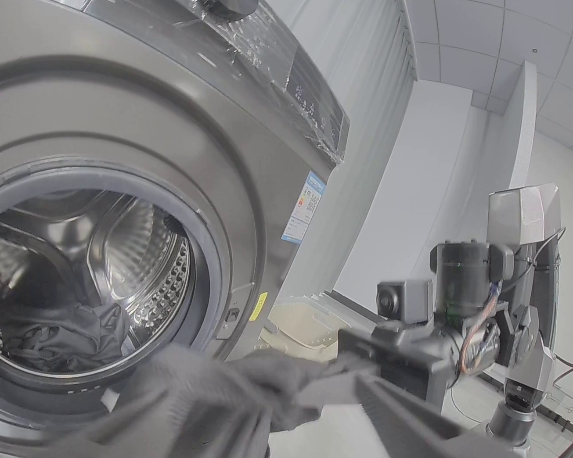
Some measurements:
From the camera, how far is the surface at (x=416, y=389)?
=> 9.9 centimetres
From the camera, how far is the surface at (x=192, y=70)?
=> 15.7 centimetres
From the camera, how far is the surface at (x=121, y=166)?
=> 14.9 centimetres
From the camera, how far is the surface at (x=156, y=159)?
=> 17.6 centimetres
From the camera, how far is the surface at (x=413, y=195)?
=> 229.7 centimetres
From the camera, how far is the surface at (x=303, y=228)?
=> 39.1 centimetres
